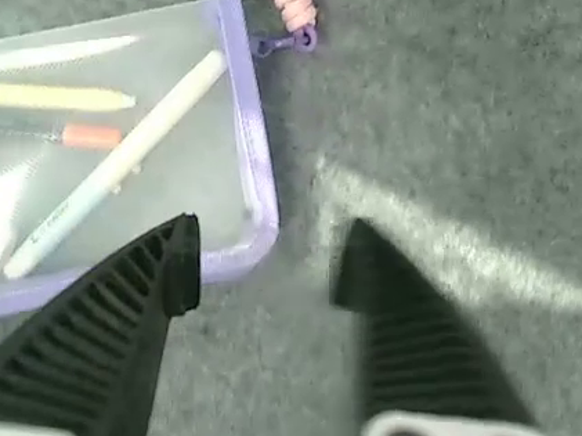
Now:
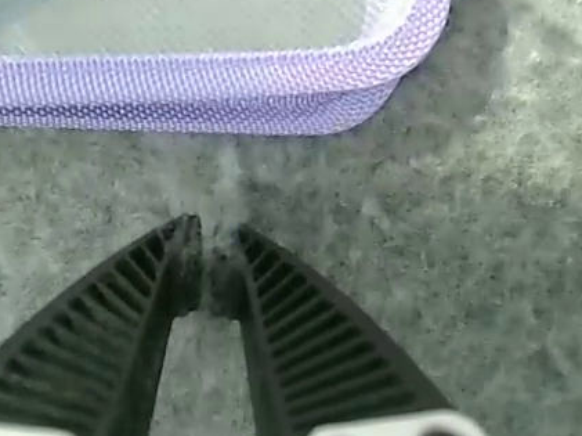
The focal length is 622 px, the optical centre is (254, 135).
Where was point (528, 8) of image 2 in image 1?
[327, 198]
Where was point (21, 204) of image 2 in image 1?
hidden
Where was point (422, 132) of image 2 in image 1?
[282, 269]
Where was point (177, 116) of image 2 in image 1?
hidden
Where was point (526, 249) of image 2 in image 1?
[336, 318]
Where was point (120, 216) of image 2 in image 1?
hidden
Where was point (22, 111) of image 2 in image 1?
hidden
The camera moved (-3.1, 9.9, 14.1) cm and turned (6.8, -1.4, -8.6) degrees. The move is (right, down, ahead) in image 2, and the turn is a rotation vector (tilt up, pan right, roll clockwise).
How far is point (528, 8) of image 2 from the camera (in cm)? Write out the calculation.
Same point in image 1: (327, 198)
Lens distortion: small
Without the rotation = (327, 198) rotated by (-6.8, 1.4, 8.6) degrees = (328, 286)
Parallax in y = 286 - 8 = 278 px
Pixels from centre = 286 - 135 = 151 px
Depth = (focal length × move down - pixels from centre × move ahead) / parallax = (622 × 9.9 - 151 × 14.1) / 278 = (6157.8 - 2129.1) / 278 = 4028.7 / 278 = 14.5 cm
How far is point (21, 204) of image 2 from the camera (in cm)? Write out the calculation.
Same point in image 1: hidden, so can't triangulate
Estimated depth ≈ 14.1 cm
